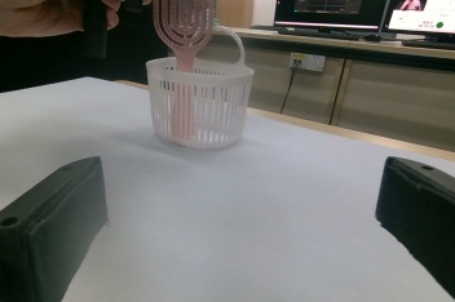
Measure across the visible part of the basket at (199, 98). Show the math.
Real span ~ 12.4 cm
Edge pixels: (150, 94), (249, 84)
Span in the image = sqrt((249 - 150)**2 + (94 - 84)**2) = 100 px
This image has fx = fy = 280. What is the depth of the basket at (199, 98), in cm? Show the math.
Distance from the camera = focal length * real span / span in the image = 280 * 12.4 / 100 = 34.7 cm
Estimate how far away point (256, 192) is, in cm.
27.5
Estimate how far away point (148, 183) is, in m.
0.28
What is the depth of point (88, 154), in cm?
33.2
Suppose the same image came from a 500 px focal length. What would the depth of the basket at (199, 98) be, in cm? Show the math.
Distance from the camera = focal length * real span / span in the image = 500 * 12.4 / 100 = 62.0 cm
